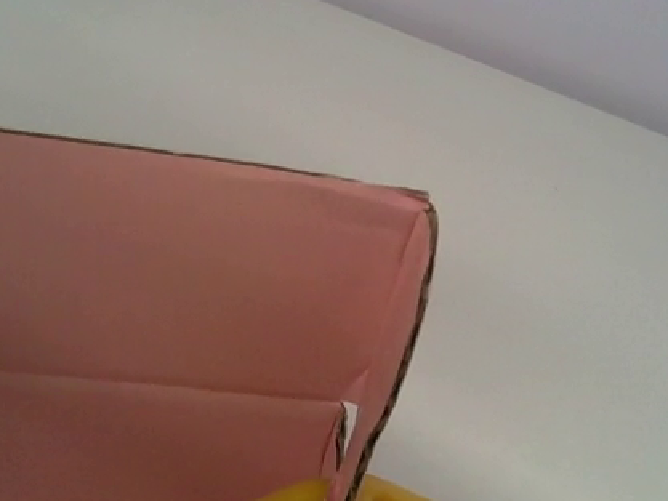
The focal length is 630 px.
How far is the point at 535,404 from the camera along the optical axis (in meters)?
0.267

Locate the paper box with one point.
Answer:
(104, 285)

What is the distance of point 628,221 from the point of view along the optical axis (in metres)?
0.405

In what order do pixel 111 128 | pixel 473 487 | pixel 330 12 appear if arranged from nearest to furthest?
pixel 473 487 → pixel 111 128 → pixel 330 12

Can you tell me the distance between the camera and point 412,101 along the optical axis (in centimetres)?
48.6

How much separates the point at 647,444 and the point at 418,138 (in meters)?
0.251

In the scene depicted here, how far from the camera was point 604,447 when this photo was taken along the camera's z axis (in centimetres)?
25.6

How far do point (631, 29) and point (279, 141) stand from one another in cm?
34.9

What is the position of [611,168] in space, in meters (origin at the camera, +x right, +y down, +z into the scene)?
(0.203, -0.060, 0.460)

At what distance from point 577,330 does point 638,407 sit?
4.8 centimetres

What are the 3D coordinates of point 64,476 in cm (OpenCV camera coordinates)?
(-8.6, 7.2, 19.7)

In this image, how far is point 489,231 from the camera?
0.366 meters

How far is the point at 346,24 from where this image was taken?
59.6cm

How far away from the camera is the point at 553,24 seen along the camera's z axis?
1.893 feet

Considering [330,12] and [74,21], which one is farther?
[330,12]

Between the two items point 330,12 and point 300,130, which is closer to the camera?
point 300,130

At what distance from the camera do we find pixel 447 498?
8.78 inches
